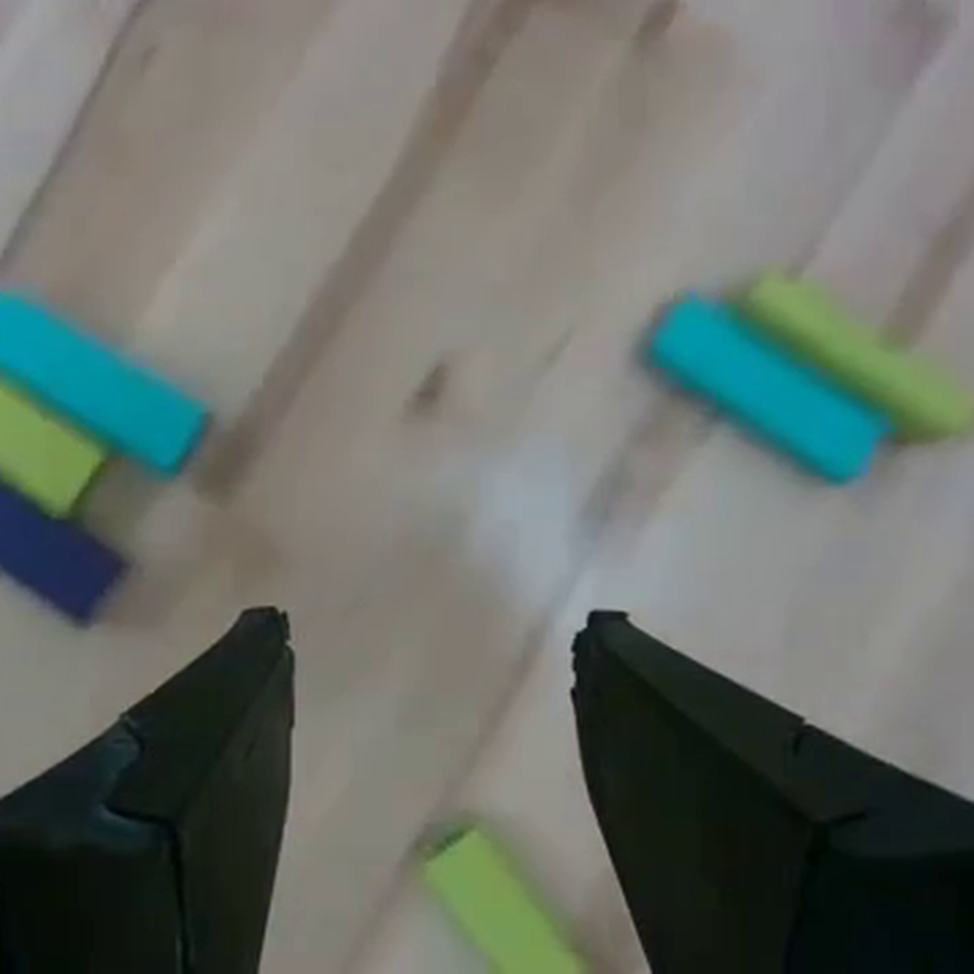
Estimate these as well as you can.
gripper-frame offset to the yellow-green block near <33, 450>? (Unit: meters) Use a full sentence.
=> In the tool frame, the offset from the fingertips to the yellow-green block near <33, 450> is 0.110m left, 0.023m down and 0.160m forward.
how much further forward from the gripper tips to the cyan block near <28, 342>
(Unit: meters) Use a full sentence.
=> To be level with the cyan block near <28, 342>, the gripper must still advance 0.173m.
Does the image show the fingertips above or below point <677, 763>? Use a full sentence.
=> In the image, the fingertips are above point <677, 763>.
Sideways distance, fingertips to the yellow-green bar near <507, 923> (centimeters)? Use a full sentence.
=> The left/right gap between the gripper fingers and the yellow-green bar near <507, 923> measures 3.6cm right.
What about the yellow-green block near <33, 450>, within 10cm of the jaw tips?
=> Nope
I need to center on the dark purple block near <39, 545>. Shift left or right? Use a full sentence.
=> Relative to my fingers, the dark purple block near <39, 545> is on my left.
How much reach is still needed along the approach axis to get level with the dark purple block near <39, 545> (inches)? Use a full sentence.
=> The along-axis distance from the fingertips to the dark purple block near <39, 545> works out to 5.9in.
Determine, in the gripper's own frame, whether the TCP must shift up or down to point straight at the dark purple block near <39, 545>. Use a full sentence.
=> To aim directly at the dark purple block near <39, 545>, the end effector must shift, in its own frame, down.
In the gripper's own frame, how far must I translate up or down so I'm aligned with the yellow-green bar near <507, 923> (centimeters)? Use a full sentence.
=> In the gripper's own frame, the vertical correction needed to align with the yellow-green bar near <507, 923> is 16.0cm down.
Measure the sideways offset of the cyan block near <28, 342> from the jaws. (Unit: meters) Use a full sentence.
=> For the fingers to line up with the cyan block near <28, 342>, the hand should shift 0.112m left.
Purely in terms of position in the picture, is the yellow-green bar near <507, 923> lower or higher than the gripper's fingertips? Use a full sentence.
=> In the picture, the yellow-green bar near <507, 923> appears lower than the gripper's fingertips.
